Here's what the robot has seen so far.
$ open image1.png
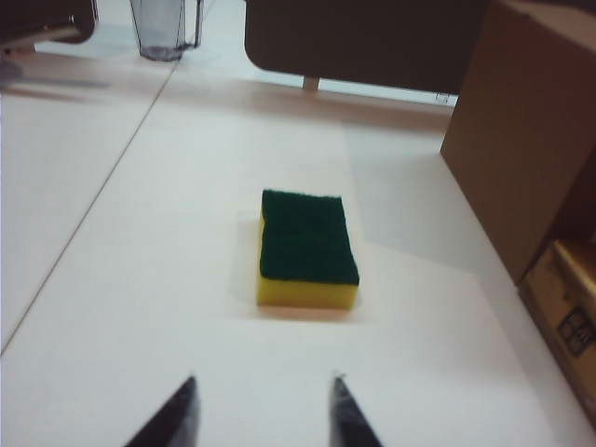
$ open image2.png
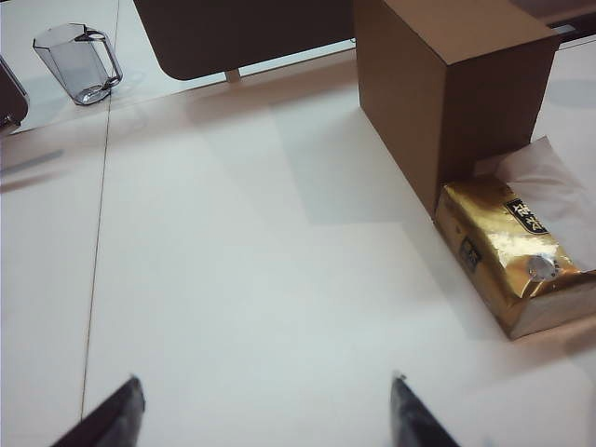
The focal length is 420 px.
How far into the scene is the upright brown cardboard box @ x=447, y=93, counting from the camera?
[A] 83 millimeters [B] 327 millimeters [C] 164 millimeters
B

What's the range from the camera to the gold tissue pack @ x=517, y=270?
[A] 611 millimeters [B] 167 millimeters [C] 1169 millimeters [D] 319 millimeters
D

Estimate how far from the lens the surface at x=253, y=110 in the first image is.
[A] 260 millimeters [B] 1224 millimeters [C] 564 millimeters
C

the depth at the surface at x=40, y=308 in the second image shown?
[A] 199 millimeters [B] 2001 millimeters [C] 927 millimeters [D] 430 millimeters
D

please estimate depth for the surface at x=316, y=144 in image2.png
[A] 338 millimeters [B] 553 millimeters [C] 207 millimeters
B

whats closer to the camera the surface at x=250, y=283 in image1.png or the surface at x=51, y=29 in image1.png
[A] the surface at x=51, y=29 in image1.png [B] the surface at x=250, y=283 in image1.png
B

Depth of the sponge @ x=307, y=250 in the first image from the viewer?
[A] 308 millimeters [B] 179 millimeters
A

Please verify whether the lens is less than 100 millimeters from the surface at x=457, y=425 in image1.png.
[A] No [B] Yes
A

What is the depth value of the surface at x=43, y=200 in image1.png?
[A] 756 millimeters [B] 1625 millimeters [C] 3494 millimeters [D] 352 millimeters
D

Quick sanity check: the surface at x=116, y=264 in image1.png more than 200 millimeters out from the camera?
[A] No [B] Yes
B

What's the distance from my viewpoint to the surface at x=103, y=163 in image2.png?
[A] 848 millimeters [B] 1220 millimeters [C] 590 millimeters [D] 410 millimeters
C

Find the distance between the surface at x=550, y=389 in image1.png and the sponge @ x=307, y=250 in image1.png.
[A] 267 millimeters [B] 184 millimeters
B

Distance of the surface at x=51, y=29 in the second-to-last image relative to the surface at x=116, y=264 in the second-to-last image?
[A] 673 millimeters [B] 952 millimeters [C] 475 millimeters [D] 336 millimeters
D

